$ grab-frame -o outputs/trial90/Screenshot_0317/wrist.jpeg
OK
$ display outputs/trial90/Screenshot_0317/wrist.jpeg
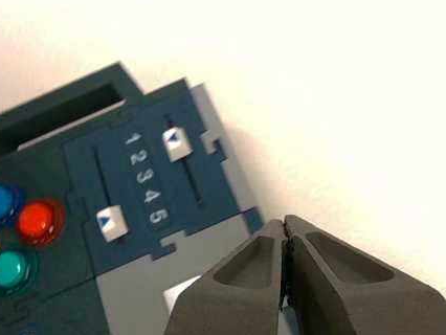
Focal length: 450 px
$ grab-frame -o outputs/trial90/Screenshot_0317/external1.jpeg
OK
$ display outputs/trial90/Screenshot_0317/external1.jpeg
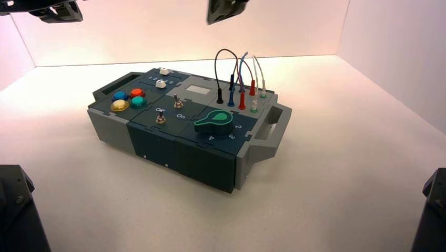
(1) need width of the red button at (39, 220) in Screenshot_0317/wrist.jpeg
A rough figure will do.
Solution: roughly 1 in
